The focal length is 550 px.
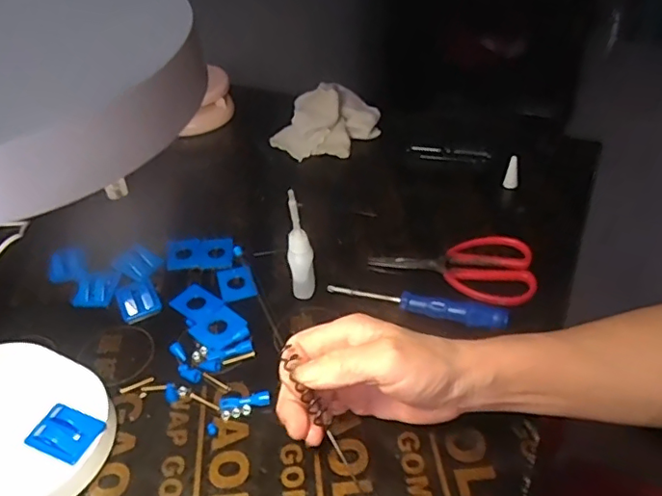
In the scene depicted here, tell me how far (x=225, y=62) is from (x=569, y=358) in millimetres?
1888

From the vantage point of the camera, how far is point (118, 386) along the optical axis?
431mm

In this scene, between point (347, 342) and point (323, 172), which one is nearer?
point (347, 342)

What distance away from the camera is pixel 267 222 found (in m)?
0.573

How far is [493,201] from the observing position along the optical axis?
1.977 ft

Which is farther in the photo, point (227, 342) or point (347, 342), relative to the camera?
point (227, 342)

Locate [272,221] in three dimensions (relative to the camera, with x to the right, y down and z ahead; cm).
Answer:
(-6.1, -2.8, 57.2)

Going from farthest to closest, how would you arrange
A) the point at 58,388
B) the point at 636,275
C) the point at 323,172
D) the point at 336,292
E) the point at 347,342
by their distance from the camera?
the point at 636,275 → the point at 323,172 → the point at 336,292 → the point at 58,388 → the point at 347,342

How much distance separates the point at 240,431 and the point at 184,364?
3.11 inches

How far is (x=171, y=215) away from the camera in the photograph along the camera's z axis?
60.1 centimetres

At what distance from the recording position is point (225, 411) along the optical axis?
408 mm

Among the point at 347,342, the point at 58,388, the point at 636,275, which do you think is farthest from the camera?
the point at 636,275

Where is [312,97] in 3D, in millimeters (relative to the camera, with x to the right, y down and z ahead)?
(-23, -186, 689)

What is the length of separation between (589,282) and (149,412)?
70.74 inches

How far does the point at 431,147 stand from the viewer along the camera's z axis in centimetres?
65.0

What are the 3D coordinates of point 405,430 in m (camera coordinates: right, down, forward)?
(0.052, 0.128, 0.391)

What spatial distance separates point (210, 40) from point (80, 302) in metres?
1.523

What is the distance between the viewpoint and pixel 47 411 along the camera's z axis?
1.267 ft

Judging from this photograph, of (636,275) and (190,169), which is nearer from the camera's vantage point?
(190,169)

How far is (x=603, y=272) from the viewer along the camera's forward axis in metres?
1.931

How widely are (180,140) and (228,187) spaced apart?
0.138 metres

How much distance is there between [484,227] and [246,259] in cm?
24.1

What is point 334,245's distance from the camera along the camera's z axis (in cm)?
54.3
